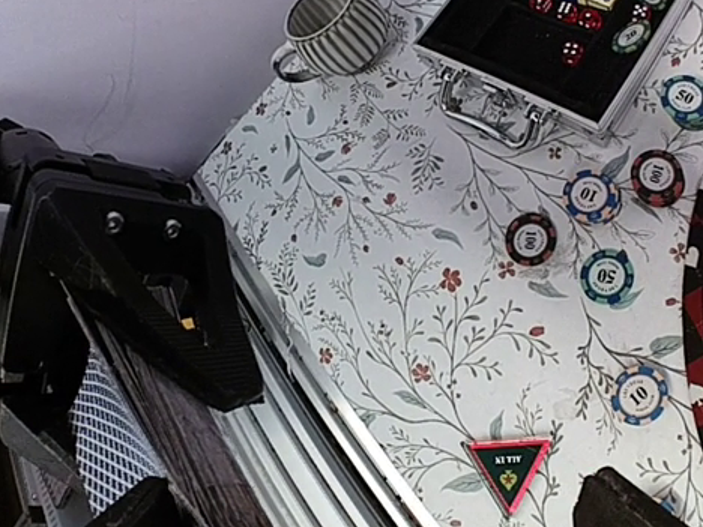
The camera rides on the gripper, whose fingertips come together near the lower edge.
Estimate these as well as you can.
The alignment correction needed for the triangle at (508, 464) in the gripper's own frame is 10 centimeters right and 19 centimeters down.
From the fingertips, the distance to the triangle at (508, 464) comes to 28 centimeters.
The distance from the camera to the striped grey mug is 46 centimeters.
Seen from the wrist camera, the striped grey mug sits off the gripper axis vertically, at 8 centimeters up.
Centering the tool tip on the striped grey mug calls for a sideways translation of 3 centimeters left.
